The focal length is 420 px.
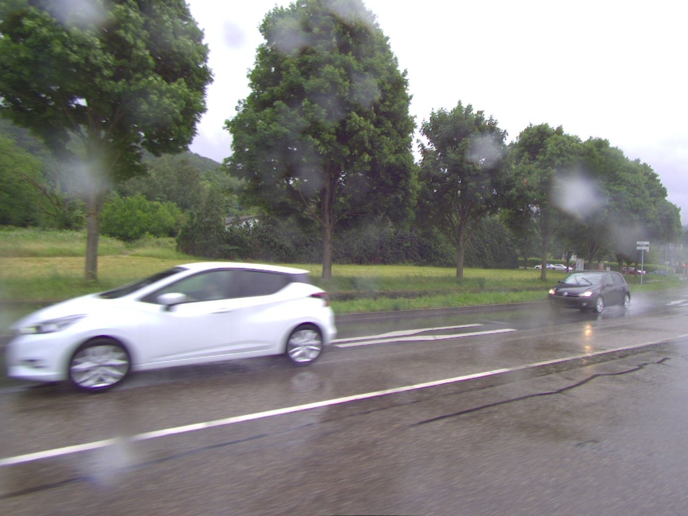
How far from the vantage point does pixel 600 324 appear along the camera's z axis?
11123 mm

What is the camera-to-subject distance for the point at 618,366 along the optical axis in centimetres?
665

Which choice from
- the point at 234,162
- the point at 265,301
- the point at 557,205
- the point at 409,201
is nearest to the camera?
the point at 265,301

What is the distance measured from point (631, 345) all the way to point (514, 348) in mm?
2734

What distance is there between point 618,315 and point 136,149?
57.0 ft

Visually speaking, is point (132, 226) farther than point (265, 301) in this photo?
Yes

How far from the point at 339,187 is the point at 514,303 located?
9.34 metres

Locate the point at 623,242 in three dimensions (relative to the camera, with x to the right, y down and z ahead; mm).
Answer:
(29389, -1614, 42827)

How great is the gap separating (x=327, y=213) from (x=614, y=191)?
26212 mm

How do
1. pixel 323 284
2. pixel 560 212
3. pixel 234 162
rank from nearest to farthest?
1. pixel 323 284
2. pixel 234 162
3. pixel 560 212

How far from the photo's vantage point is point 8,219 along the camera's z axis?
6062 centimetres

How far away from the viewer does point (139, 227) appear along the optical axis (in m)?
60.1

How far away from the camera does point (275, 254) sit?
161 feet

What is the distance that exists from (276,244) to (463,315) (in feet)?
119

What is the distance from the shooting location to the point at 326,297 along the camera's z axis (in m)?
6.46

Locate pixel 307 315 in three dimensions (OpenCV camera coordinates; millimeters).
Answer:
(-528, 808, 6226)

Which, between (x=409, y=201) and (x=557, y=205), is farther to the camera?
(x=557, y=205)

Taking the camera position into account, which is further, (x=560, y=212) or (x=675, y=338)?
(x=560, y=212)

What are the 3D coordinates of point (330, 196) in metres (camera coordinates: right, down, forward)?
(-0.60, -2.77, 20.07)

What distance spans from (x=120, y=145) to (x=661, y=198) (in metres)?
48.4

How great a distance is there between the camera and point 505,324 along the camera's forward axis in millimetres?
10300

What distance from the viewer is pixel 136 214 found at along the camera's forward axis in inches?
2282

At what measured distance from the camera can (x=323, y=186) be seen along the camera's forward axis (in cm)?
1976
